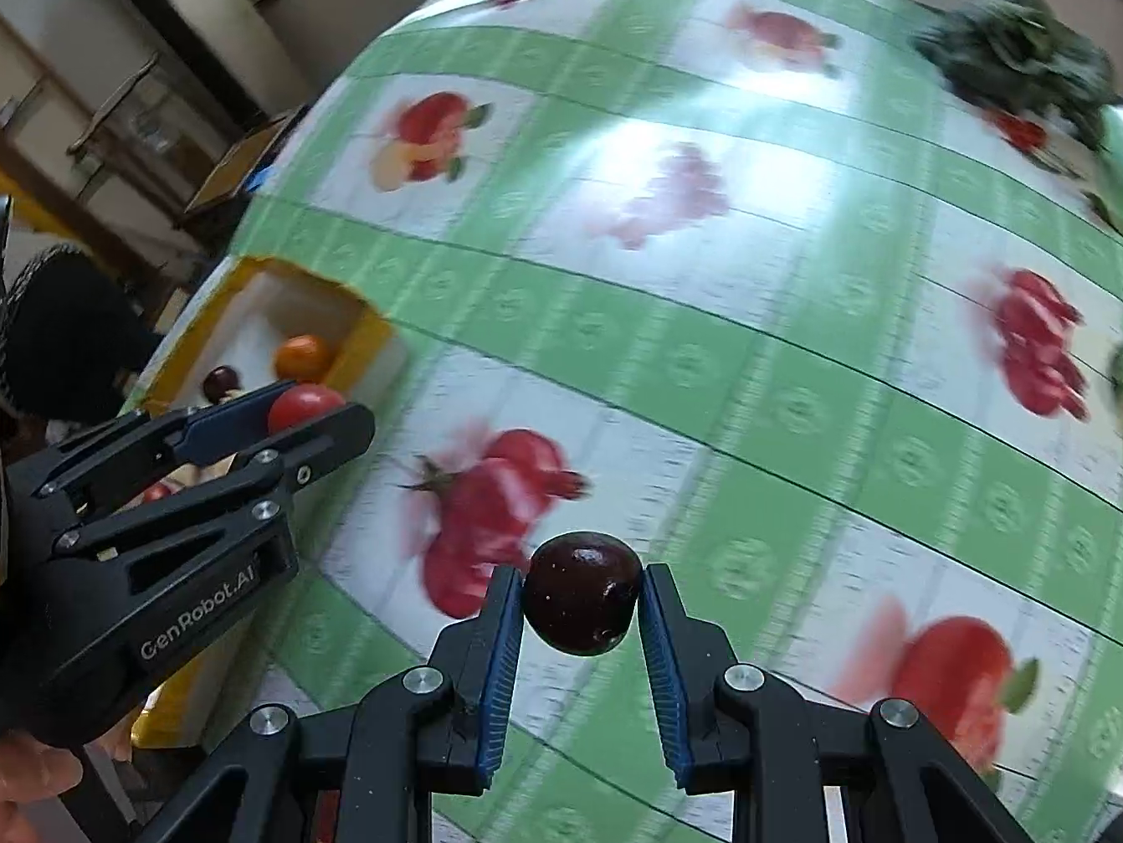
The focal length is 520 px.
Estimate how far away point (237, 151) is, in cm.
122.7
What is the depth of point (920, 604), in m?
0.159
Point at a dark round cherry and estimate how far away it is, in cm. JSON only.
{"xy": [584, 603], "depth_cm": 10.9}
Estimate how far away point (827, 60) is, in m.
0.268
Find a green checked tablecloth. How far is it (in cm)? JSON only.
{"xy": [735, 393], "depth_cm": 20.9}
